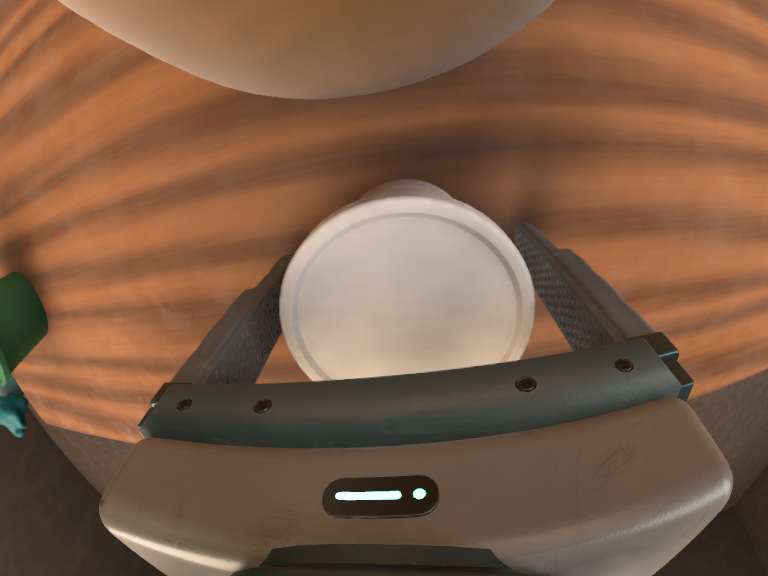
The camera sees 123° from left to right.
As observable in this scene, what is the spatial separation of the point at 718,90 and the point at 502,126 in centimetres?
17.7

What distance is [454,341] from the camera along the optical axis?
130 mm

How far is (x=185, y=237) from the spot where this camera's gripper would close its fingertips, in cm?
15.0

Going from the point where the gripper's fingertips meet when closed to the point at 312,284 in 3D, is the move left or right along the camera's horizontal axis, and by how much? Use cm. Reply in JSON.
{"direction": "left", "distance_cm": 3.8}

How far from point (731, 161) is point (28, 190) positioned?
58.1 centimetres

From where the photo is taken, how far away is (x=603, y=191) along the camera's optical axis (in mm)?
187

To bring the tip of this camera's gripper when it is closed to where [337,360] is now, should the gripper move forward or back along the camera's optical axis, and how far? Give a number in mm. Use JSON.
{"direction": "back", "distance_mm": 70}

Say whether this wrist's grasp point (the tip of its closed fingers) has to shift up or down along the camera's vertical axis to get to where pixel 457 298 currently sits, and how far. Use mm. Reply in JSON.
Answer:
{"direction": "down", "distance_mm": 22}

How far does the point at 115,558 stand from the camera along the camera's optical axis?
150.2cm

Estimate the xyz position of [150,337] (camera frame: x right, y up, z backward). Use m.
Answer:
(-0.200, -0.042, -0.260)

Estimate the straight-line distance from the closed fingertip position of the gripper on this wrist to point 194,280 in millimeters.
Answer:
151

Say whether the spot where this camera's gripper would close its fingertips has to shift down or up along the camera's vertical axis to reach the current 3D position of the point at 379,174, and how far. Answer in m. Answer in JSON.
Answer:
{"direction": "up", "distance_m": 0.045}

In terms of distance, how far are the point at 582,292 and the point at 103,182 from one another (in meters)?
0.302

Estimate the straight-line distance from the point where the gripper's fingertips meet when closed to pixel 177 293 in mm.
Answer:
172

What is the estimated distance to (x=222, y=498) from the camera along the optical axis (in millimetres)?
53

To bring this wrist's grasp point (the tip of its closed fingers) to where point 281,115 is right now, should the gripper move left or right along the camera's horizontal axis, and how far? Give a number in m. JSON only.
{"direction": "left", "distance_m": 0.071}

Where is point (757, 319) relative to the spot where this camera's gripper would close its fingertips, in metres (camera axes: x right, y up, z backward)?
(0.363, -0.050, -0.011)

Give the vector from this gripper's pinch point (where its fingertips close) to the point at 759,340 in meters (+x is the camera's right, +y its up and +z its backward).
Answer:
(0.390, -0.075, -0.021)

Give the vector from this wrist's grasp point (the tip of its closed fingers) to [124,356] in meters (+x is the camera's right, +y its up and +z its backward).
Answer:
(-0.260, -0.083, -0.067)

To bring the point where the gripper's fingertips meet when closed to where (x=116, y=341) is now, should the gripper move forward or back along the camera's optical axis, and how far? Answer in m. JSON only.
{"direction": "forward", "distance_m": 0.059}
